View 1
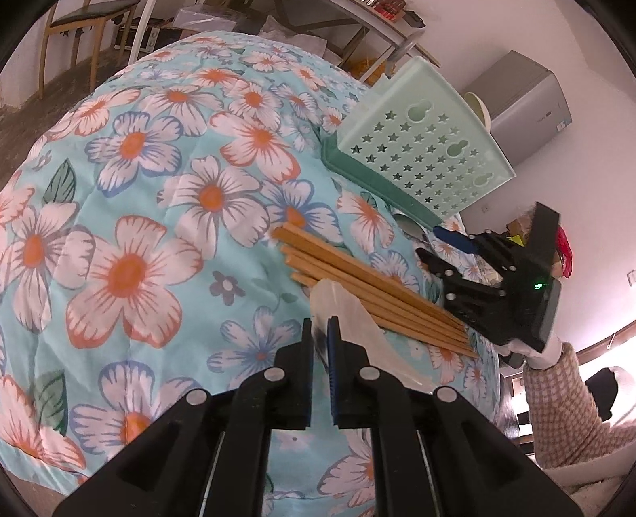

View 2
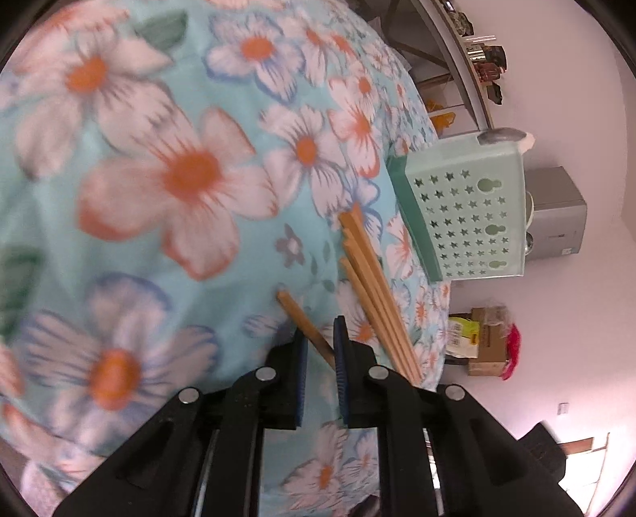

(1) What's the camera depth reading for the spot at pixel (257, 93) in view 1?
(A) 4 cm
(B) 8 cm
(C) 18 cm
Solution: (C) 18 cm
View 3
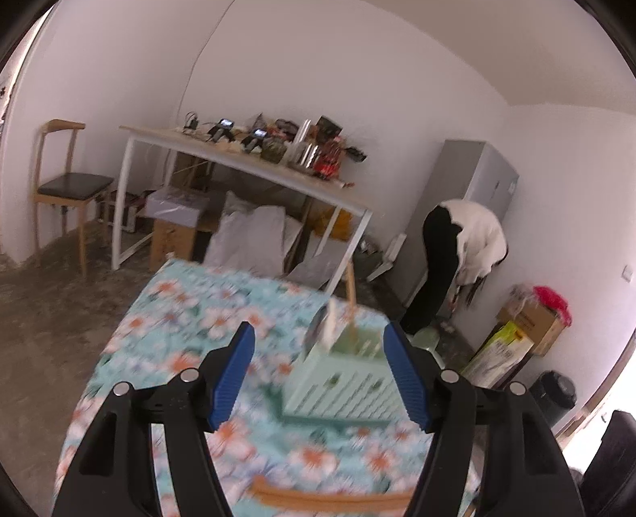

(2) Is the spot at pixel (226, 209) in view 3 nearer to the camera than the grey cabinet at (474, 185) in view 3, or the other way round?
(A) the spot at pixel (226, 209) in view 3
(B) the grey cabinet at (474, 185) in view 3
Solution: (A) the spot at pixel (226, 209) in view 3
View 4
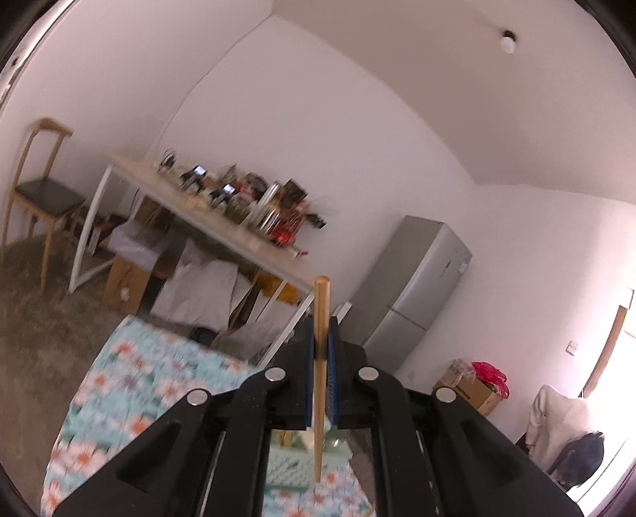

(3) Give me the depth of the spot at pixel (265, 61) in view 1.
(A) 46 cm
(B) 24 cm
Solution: (B) 24 cm
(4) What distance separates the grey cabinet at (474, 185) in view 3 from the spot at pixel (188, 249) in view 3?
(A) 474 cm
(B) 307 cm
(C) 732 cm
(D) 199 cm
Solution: (D) 199 cm
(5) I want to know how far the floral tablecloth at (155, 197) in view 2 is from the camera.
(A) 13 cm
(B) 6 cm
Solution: (B) 6 cm
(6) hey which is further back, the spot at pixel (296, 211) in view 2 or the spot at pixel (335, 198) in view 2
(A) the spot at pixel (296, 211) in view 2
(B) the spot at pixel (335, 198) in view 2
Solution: (B) the spot at pixel (335, 198) in view 2
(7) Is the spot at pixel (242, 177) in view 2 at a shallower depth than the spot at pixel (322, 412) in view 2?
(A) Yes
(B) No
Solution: (A) Yes
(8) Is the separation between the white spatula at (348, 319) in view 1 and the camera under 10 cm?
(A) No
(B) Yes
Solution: (A) No
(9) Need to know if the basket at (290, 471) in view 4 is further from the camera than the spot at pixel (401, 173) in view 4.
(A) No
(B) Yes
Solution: (A) No
